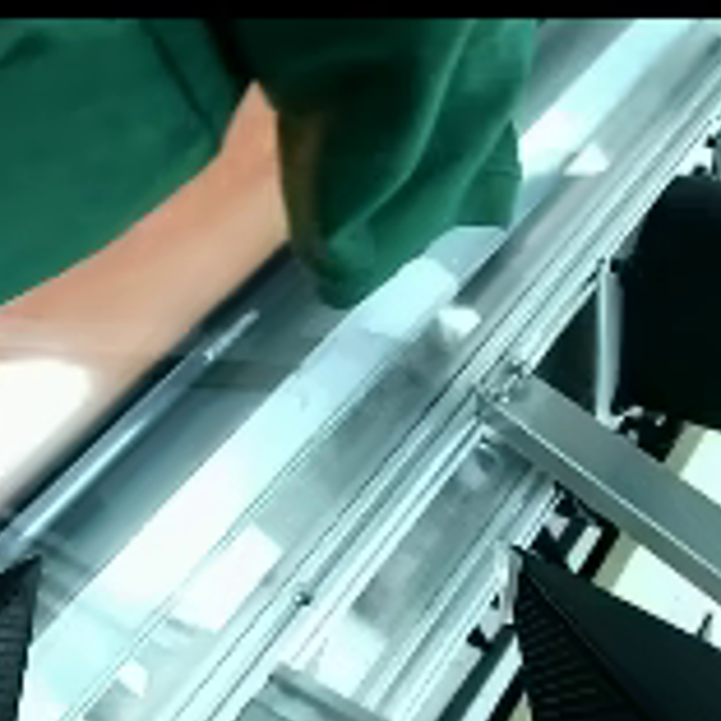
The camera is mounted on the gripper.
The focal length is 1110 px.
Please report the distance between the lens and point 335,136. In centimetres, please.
31.0 cm or so.

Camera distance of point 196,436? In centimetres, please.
Roughly 37.9 cm.

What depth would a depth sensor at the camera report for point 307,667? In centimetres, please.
Approximately 44.1 cm.

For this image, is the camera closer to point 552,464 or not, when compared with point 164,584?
No

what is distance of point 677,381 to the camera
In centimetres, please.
Approximately 64.3 cm.

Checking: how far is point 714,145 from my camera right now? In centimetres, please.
Roughly 68.8 cm.

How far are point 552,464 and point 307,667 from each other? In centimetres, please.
About 13.6 cm apart.

